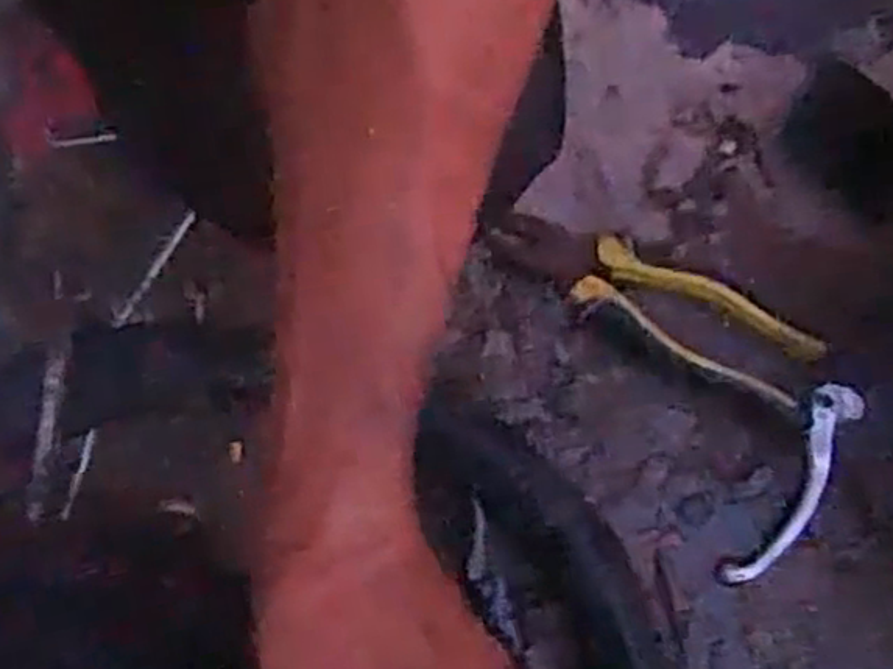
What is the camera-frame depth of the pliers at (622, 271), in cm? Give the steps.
Edges: (486, 233), (804, 405)
True size across the line of sight: about 18.5 cm
Apparent size = sqrt((804 - 486)^2 + (405 - 233)^2) = 362 px
Focal length: about 1070 px
Depth = focal length * true size / apparent size = 1070 * 18.5 / 362 = 54.7 cm
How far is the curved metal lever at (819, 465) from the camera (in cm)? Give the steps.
Edges: (848, 387), (746, 584)
True size across the line of sight: about 11.1 cm
Apparent size = sqrt((848 - 746)^2 + (584 - 387)^2) = 222 px
Depth = focal length * true size / apparent size = 1070 * 11.1 / 222 = 53.5 cm
